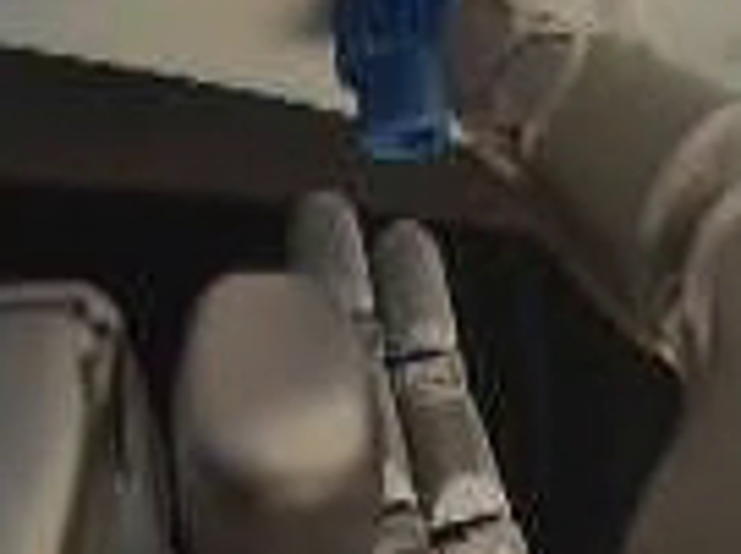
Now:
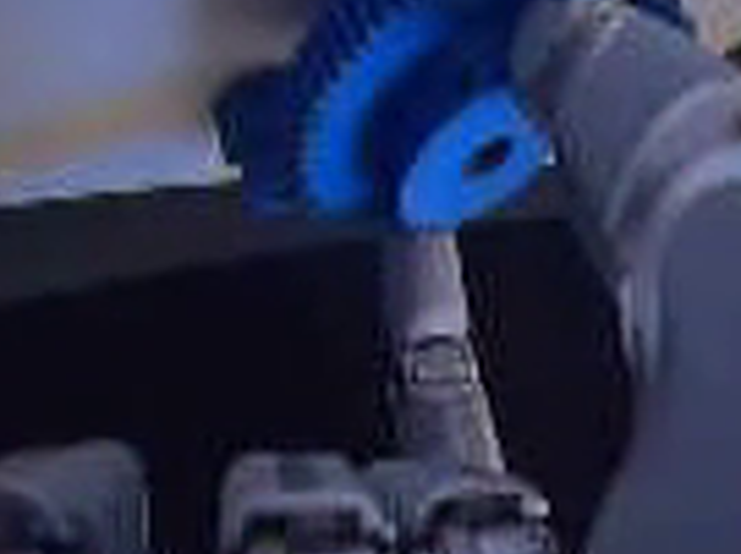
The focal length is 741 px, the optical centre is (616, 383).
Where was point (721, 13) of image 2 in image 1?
out of view
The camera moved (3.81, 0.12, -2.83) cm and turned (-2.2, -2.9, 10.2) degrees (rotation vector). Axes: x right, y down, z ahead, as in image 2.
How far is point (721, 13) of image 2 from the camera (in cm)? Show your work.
Match in image 1: out of view, so can't triangulate
Depth ≈ 21.9 cm
